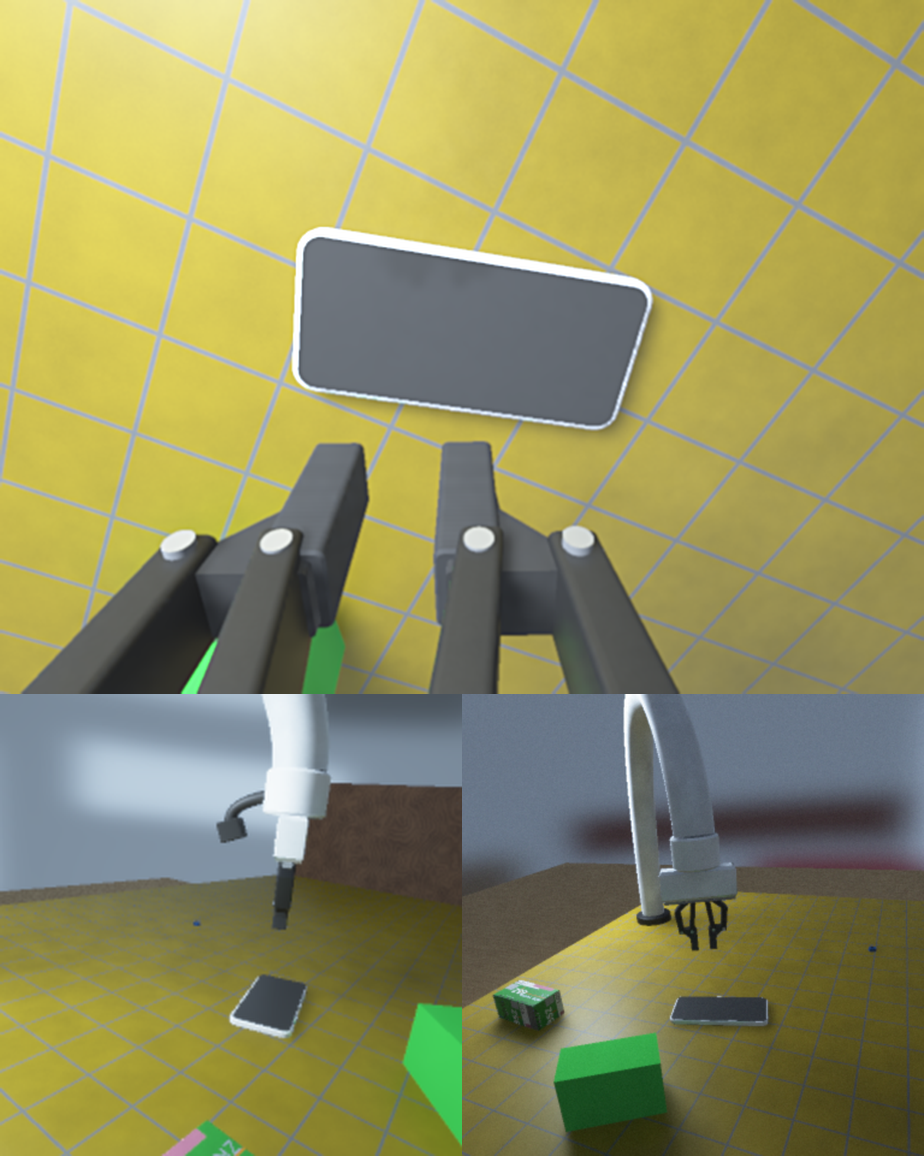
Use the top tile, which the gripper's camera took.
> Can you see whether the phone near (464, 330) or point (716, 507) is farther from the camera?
point (716, 507)
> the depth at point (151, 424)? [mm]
~223 millimetres
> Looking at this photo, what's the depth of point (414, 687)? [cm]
~29.1 centimetres
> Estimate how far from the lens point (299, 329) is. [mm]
~198 millimetres
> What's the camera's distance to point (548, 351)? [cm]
~20.3 centimetres
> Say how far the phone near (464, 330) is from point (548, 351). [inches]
~1.5 inches
